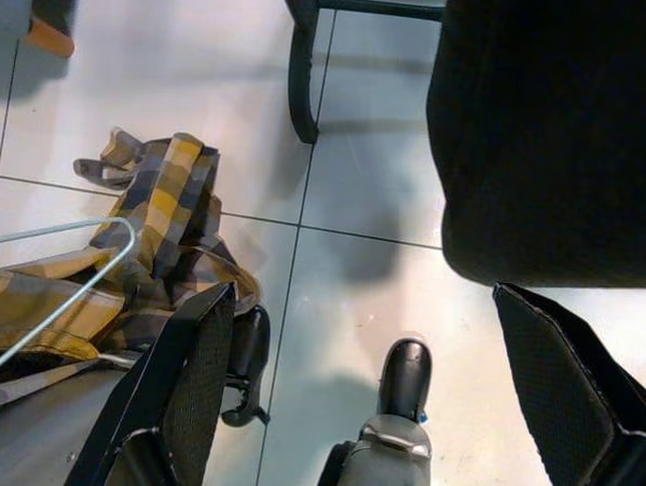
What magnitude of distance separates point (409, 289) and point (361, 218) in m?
0.130

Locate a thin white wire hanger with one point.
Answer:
(86, 287)

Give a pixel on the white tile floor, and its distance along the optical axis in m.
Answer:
(352,191), 0.681 m

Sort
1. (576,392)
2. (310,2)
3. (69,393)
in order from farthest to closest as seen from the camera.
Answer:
1. (310,2)
2. (69,393)
3. (576,392)

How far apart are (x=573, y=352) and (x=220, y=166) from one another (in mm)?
685

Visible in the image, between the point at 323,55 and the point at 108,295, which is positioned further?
the point at 323,55

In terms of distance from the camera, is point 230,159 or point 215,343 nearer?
point 215,343

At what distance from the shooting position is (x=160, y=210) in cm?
54.1

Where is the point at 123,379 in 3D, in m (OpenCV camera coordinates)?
(-0.035, 0.024, 0.077)

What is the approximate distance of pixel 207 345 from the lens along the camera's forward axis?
92 mm

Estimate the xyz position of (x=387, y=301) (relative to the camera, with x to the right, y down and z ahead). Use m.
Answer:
(0.098, 0.089, 0.666)

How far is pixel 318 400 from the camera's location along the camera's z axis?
68.0cm

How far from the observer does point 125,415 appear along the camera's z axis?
7.0 centimetres

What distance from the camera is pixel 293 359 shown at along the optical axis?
688 mm

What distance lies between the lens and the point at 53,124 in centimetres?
77.2

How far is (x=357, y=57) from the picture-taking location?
2.236 feet

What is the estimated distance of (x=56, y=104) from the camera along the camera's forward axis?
0.771 metres

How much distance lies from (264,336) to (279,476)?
22.2 cm

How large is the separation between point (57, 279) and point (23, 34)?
0.420 meters
